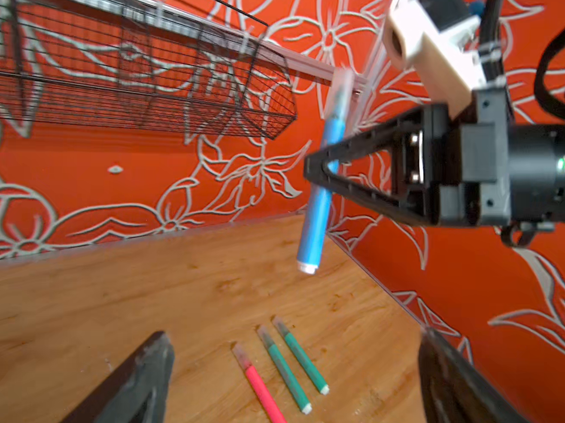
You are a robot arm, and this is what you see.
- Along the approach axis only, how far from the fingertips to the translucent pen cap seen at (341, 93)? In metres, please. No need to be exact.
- It's 0.15 m.
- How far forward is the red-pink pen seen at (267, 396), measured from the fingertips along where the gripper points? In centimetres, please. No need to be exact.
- The red-pink pen seen at (267, 396): 17 cm.
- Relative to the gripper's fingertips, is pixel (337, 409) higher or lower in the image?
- In the image, pixel (337, 409) appears lower than the gripper's fingertips.
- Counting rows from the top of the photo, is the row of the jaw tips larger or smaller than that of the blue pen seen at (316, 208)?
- The row number is larger for the jaw tips.
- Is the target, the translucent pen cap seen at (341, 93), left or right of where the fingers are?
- I'd say right.
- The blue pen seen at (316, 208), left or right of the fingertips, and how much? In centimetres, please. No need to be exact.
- Just about 2 cm to the right.
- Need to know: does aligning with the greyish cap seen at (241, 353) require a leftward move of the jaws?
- Yes
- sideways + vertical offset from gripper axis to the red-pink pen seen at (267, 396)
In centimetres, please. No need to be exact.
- The gripper should go 3 cm to the left and 34 cm down.
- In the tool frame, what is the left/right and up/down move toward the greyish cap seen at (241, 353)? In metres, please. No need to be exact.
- To center the greyish cap seen at (241, 353) on the tool axis, the gripper moves 0.07 m to the left and 0.33 m down.
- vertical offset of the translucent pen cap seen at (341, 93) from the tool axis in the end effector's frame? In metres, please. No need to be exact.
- Go 0.05 m up.
